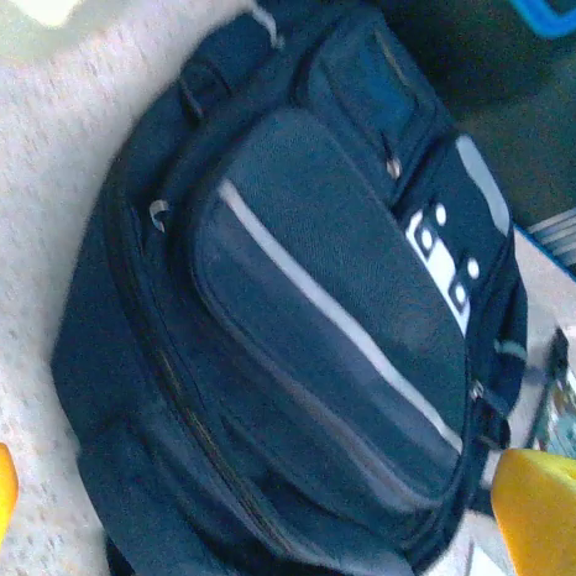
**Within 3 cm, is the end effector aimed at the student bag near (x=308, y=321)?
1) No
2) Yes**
1) No

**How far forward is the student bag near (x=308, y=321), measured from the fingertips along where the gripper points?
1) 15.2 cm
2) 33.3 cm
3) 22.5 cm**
1) 15.2 cm

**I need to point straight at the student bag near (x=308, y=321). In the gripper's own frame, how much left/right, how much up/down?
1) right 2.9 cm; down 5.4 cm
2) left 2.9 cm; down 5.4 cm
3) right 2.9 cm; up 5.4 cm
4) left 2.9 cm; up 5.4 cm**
1) right 2.9 cm; down 5.4 cm

